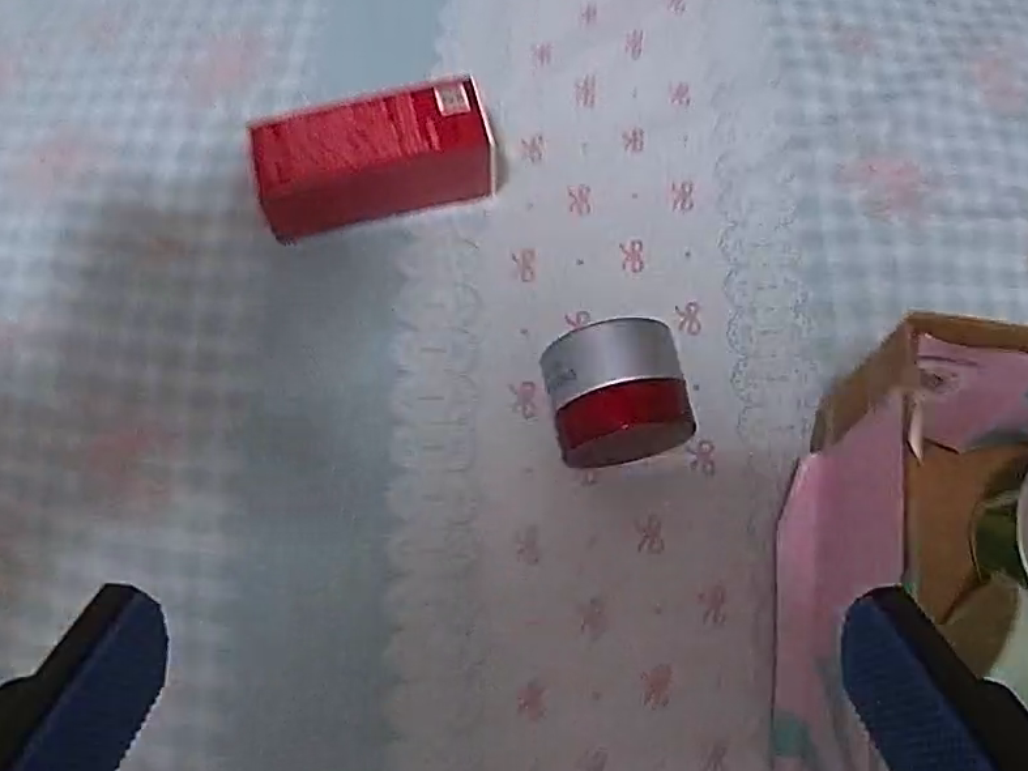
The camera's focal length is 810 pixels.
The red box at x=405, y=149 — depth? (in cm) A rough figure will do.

32 centimeters.

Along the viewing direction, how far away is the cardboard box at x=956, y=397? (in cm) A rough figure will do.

26 centimeters.

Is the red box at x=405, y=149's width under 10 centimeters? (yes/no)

Yes.

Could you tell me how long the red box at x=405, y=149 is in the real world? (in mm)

100 millimeters.

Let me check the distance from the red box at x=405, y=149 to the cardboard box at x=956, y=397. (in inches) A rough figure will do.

9 inches.

